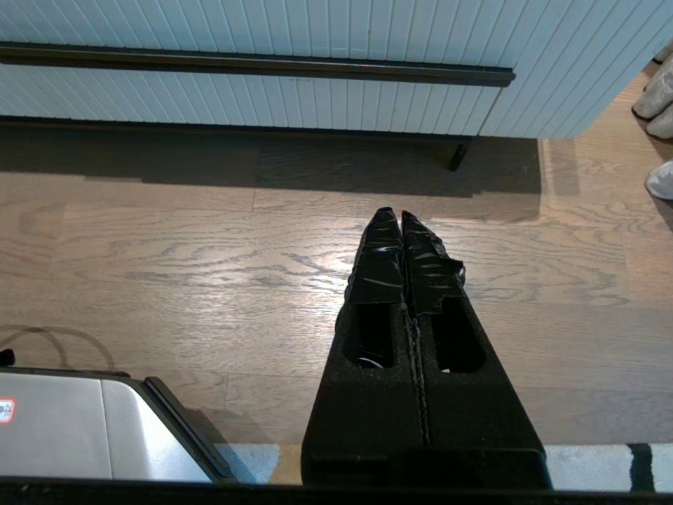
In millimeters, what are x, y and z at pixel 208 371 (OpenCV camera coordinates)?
(-192, 180, 687)

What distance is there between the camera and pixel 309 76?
0.52 meters

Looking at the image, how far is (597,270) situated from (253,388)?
0.57m

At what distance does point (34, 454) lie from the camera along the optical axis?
44.4cm

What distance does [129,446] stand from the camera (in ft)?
1.43

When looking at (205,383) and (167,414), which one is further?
(205,383)

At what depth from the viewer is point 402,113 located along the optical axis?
609 millimetres

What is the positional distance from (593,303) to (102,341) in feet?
2.52

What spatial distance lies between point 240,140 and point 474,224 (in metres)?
0.42

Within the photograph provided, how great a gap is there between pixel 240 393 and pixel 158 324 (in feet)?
0.56

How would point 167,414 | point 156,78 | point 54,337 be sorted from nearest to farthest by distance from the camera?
point 167,414 < point 156,78 < point 54,337

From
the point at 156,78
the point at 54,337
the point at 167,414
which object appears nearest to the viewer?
the point at 167,414

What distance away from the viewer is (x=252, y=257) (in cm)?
73.4

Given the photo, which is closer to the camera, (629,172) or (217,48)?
(217,48)

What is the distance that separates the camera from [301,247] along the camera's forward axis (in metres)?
0.73

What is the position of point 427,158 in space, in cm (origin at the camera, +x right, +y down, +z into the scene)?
(15.7, -16.0, 76.5)

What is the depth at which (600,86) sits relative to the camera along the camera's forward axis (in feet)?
1.70

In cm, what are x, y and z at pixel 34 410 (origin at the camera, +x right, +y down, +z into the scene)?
(-29.8, 15.6, 45.2)

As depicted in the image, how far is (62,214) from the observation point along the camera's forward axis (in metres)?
0.76

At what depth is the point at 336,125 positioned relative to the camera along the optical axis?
649mm

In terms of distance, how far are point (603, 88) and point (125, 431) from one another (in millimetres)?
646

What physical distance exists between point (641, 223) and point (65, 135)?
0.99 meters
